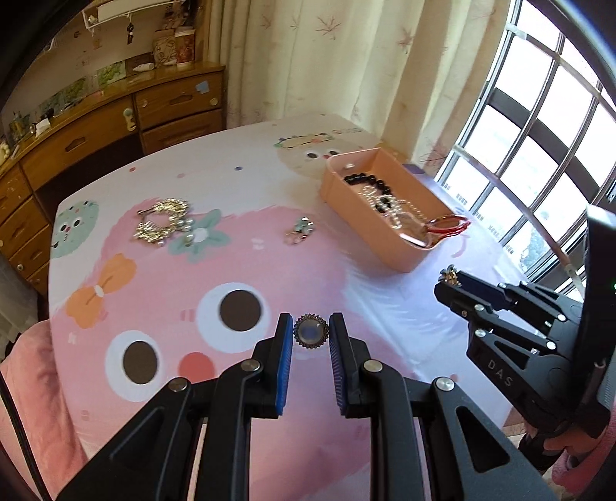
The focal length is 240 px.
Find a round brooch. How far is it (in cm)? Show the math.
Position in the image: (311, 332)
Endpoints: (310, 348), (312, 313)
Span in pixels = sqrt((312 - 310)^2 + (348 - 313)^2) = 35 px
Real span: about 1.9 cm
Depth = focal length * real span / span in pixels = 240 * 1.9 / 35 = 13.0 cm
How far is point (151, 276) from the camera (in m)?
0.210
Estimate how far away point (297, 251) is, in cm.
25.7
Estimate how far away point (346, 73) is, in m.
0.429
